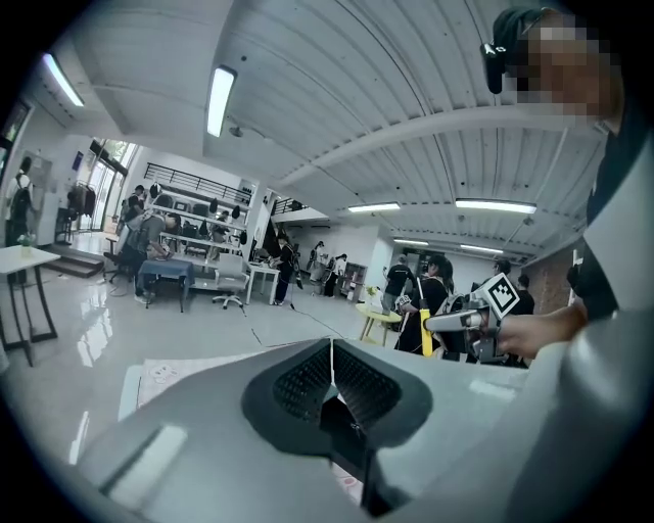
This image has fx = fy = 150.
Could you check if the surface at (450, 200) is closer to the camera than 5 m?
Yep.
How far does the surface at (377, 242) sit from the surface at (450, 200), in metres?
2.50
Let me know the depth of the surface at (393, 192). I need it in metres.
2.86
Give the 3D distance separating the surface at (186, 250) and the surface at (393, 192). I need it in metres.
4.58
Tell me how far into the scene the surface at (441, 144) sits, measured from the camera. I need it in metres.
1.33
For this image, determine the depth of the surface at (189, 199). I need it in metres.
2.14
